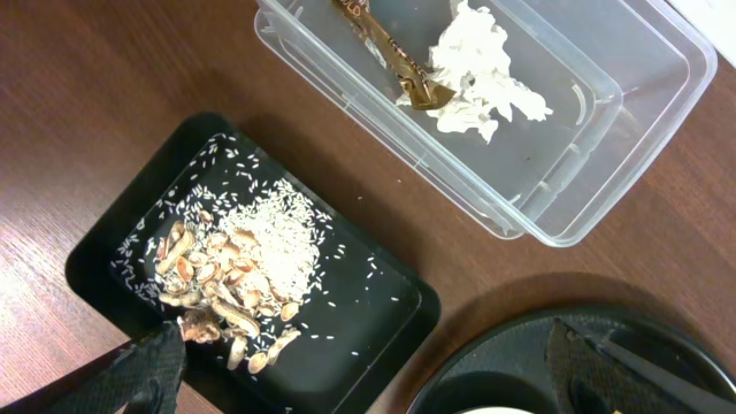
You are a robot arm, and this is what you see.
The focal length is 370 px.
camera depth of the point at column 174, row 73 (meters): 0.350
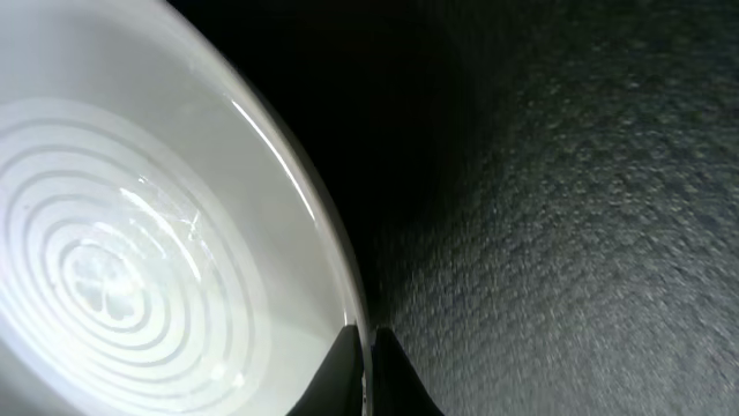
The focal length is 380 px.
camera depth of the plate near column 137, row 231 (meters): 0.111
